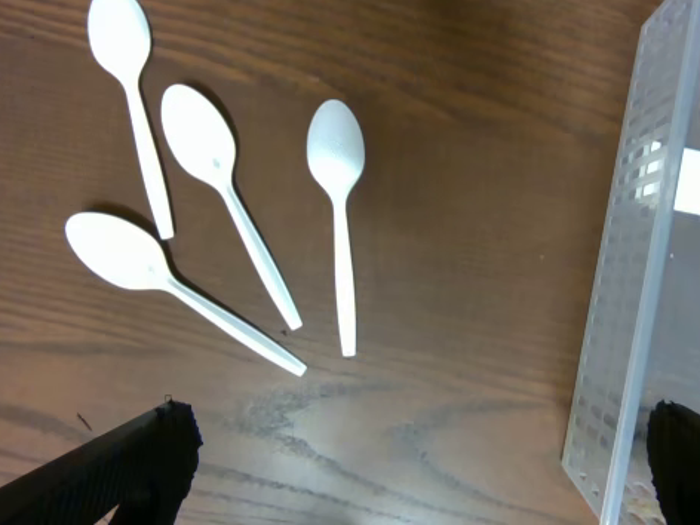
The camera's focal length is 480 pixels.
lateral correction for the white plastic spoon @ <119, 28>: Left.
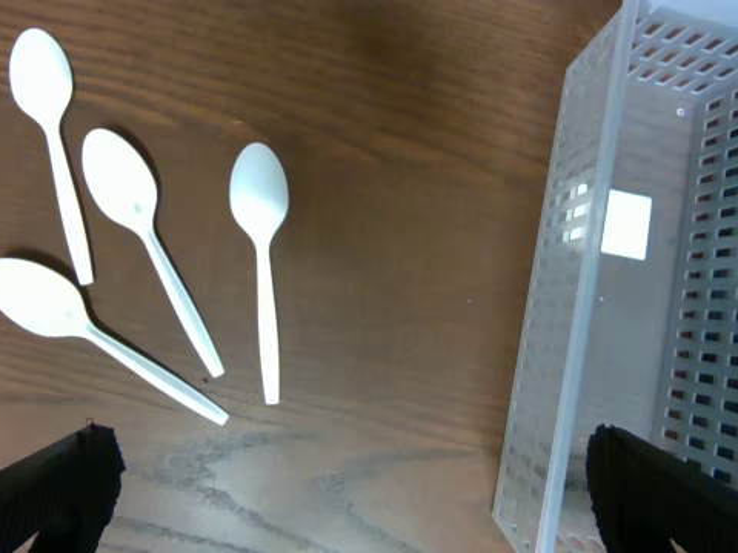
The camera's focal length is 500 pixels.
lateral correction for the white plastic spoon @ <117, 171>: Left.
